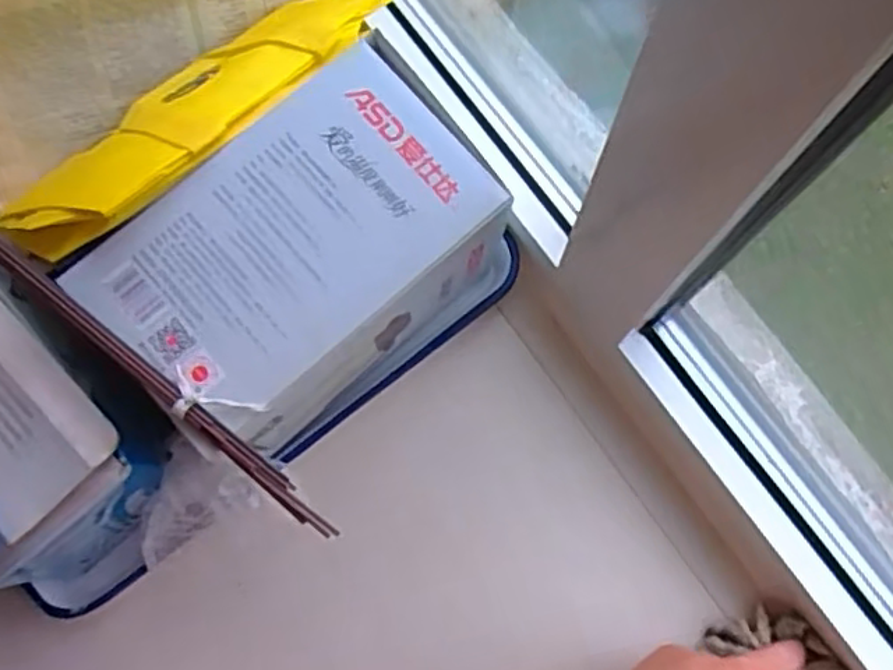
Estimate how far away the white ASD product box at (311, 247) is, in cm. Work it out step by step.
Endpoints: (164, 400), (463, 149)
Physical size ≈ 25.8 cm
Size in pixels = √((463 - 164)² + (400 - 149)²) = 390 px
Focal length ≈ 820 px
Distance from the camera = focal length × physical size / size in pixels = 820 × 25.8 / 390 = 54.2 cm
